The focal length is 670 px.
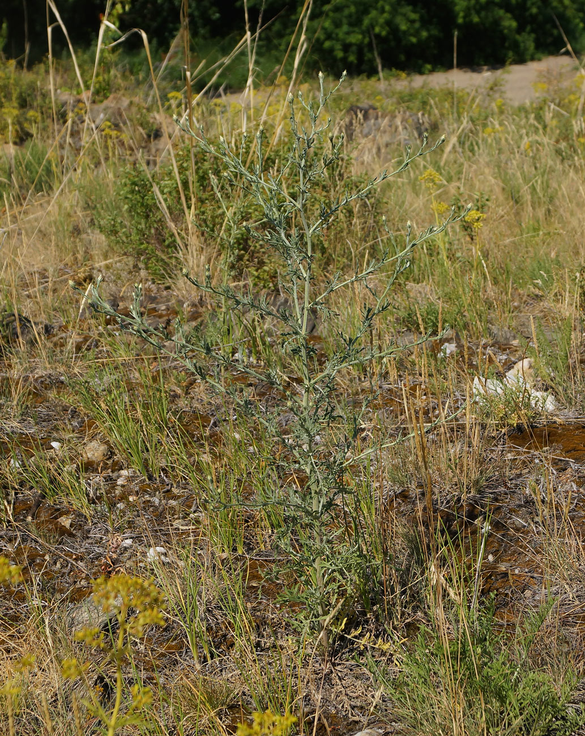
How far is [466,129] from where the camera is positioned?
213 inches

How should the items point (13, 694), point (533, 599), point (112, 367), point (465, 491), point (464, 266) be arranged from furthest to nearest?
1. point (464, 266)
2. point (112, 367)
3. point (465, 491)
4. point (533, 599)
5. point (13, 694)

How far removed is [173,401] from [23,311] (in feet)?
4.31

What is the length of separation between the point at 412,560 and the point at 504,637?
1.06 ft

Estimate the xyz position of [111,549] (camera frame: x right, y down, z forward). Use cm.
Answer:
(-54, 54, 200)

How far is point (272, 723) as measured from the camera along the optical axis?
130 centimetres

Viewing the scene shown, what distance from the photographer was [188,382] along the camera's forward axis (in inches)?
113

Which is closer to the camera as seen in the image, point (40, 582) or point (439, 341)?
point (40, 582)

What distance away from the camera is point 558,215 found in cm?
391

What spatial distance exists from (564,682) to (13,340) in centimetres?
283

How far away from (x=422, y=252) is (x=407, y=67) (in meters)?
13.4

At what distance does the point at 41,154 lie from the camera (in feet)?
18.6

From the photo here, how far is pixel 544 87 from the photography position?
24.3 ft

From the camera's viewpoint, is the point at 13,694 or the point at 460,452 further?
the point at 460,452

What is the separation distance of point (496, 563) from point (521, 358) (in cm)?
118

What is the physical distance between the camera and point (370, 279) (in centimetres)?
356

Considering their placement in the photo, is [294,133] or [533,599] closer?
[294,133]

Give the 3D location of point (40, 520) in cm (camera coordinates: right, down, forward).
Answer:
(-82, 50, 218)

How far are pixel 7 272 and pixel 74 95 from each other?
438 cm

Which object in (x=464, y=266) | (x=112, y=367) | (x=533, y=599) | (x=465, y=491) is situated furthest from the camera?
(x=464, y=266)

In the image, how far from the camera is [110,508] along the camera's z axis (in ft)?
7.16

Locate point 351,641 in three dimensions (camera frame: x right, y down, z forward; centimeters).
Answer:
(15, 69, 169)

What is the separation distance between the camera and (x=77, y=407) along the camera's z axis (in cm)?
271
